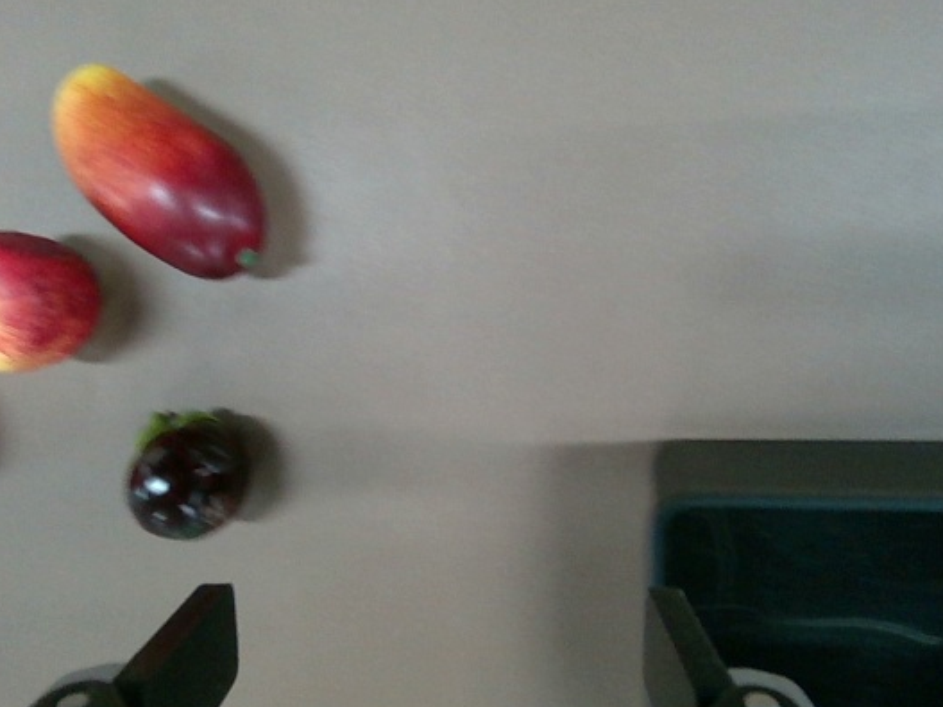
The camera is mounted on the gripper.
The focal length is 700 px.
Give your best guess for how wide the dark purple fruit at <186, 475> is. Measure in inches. 2.3 inches.
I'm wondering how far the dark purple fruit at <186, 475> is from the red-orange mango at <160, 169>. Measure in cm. 14.5 centimetres.
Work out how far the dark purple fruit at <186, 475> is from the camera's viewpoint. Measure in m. 0.339 metres.
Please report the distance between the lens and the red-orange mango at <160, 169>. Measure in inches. 12.0 inches.
